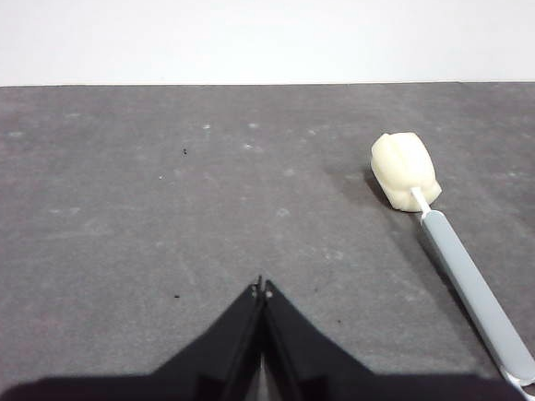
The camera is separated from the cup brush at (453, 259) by 311 mm.
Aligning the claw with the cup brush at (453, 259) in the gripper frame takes 142 mm to the right and 72 mm down.
